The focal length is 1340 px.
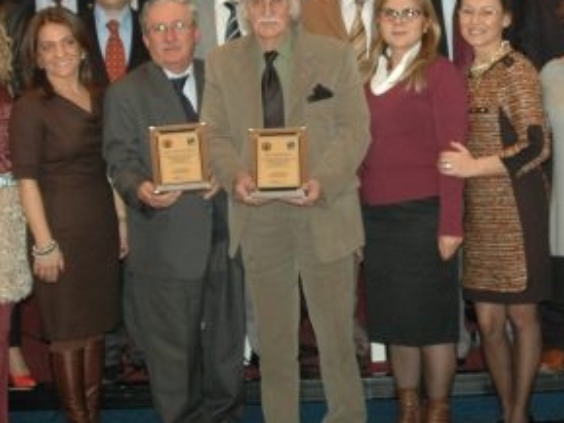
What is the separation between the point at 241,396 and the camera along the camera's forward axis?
5.35 m

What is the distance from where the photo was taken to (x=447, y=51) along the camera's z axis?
18.1 ft

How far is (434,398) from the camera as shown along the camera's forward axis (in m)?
5.01

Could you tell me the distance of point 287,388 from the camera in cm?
507

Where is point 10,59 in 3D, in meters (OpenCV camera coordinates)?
(-0.99, -0.56, 4.96)

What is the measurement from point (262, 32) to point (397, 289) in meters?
1.06

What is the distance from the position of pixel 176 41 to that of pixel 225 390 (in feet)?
4.52

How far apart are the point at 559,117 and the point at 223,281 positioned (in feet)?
4.67

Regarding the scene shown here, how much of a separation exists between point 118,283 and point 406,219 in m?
1.12

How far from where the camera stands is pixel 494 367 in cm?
500

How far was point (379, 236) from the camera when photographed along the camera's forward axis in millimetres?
4940

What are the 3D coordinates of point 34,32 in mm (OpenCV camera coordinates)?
(-904, -657, 4942)

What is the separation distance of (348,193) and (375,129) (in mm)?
258

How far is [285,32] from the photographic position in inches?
193

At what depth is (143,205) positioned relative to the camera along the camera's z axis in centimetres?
497

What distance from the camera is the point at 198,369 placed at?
5.23 m

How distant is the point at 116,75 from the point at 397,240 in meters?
1.63

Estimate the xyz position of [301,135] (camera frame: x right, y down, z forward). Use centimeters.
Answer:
(7, -27, 467)
